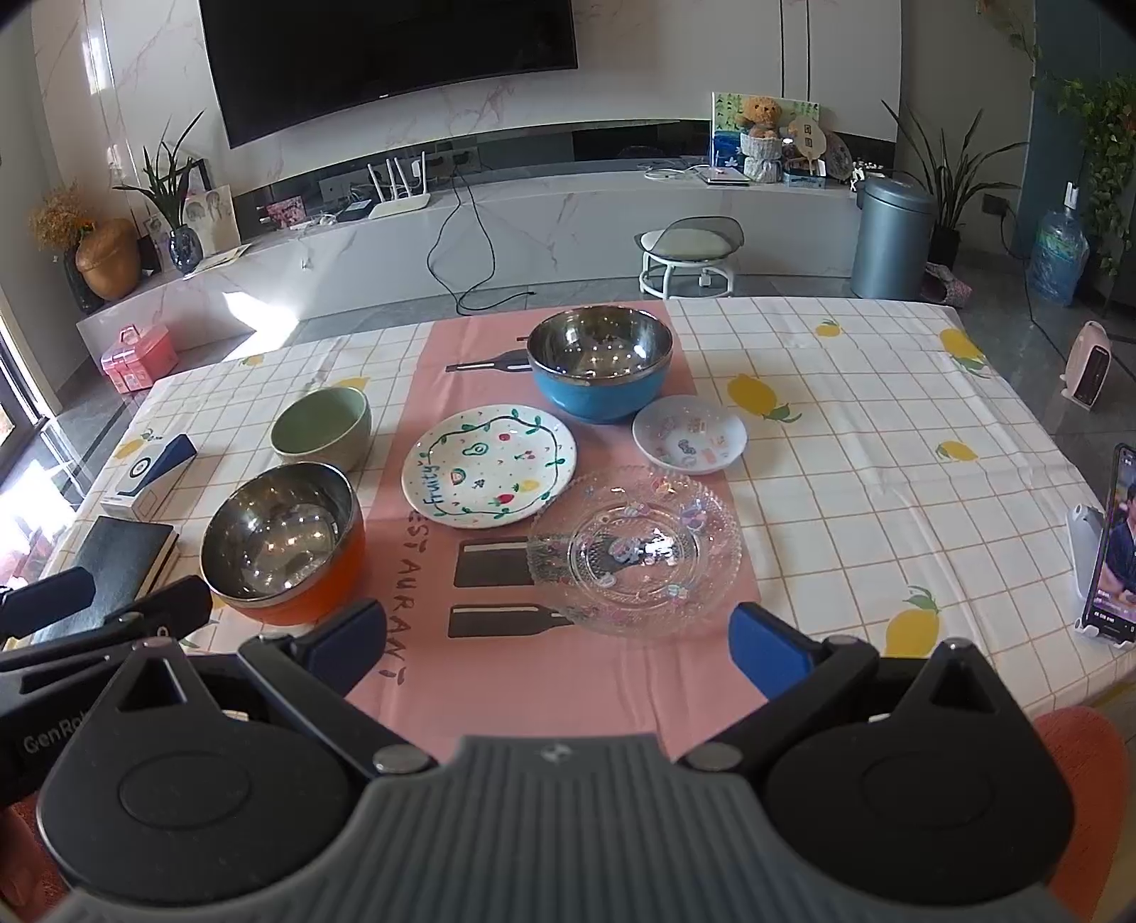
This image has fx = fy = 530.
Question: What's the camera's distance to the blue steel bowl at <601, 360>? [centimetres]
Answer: 47.5

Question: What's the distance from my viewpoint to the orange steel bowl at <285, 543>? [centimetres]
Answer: 35.6

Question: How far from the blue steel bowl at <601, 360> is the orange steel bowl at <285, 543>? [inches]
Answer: 12.2

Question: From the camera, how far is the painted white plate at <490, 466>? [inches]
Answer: 17.3

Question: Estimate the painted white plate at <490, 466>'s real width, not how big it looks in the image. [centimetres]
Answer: 14.6

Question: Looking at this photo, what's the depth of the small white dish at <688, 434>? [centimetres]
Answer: 44.8

